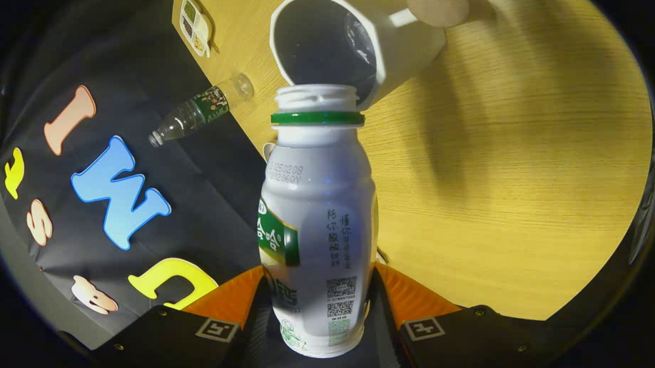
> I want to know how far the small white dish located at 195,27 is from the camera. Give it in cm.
32.5 centimeters from the camera.
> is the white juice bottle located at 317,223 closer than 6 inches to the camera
yes
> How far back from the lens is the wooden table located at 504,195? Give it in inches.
7.1 inches.
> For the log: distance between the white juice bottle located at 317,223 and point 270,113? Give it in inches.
Just about 15.6 inches.
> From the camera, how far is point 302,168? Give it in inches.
Looks like 3.3 inches.
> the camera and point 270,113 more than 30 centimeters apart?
yes
